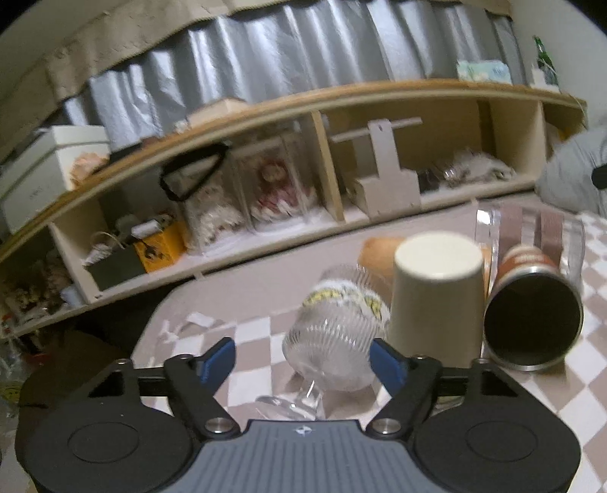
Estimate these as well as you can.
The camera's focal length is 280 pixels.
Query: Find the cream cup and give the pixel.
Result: (436, 292)
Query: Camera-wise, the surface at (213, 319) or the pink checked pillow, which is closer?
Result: I don't see a pink checked pillow.
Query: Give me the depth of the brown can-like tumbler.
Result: About 15.5 centimeters from the camera.
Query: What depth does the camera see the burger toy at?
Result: I can't see the burger toy here.
